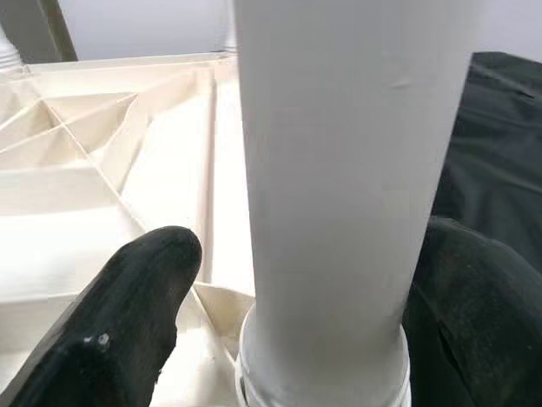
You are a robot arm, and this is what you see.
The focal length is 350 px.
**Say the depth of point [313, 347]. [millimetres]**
74 mm.

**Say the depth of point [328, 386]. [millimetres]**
77 mm.

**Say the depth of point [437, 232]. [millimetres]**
78 mm.

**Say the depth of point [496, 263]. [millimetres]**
68 mm.

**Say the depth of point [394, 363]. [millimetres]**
80 mm.

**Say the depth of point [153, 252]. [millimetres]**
77 mm.

